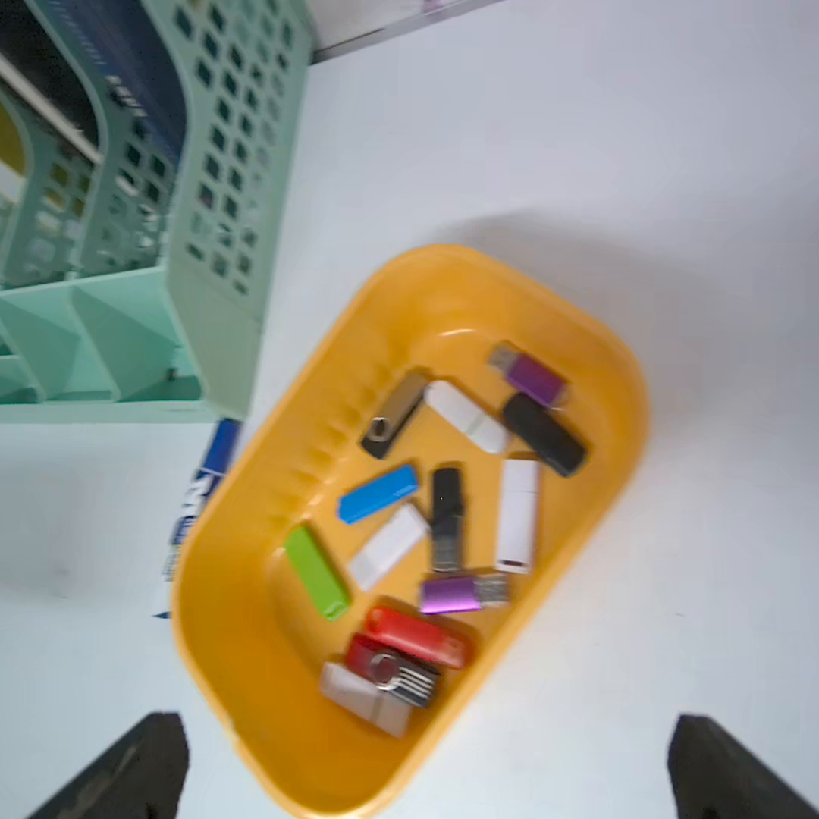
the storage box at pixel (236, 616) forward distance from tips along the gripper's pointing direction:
166 mm
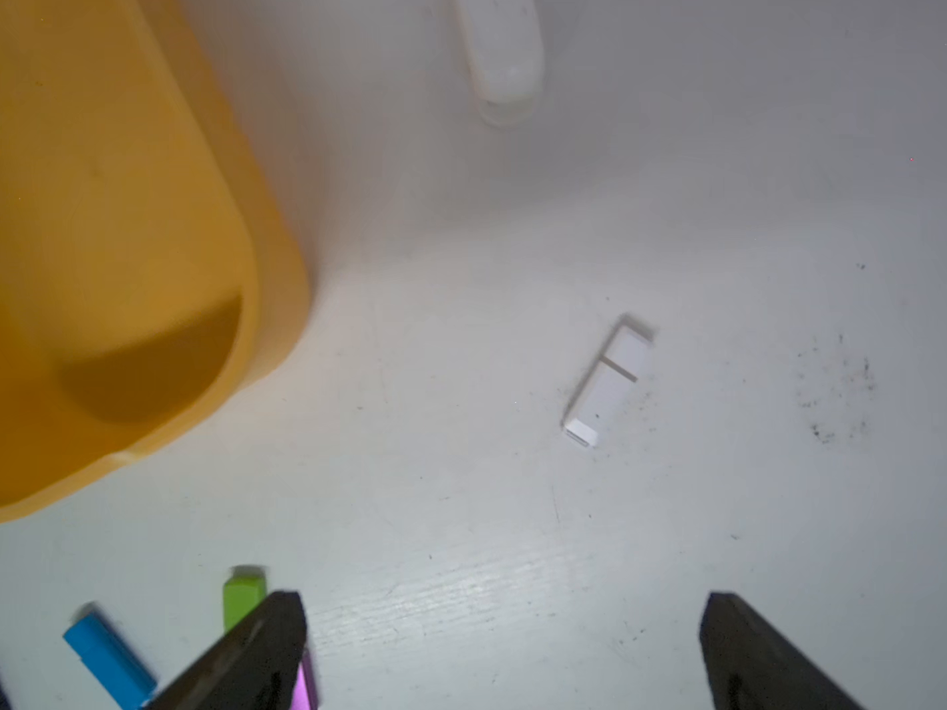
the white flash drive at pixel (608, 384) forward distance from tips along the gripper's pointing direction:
123 mm
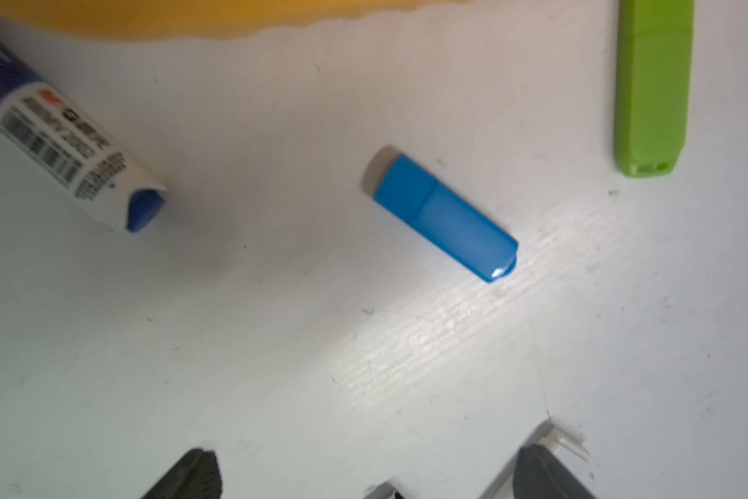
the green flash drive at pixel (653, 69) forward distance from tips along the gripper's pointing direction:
67 mm
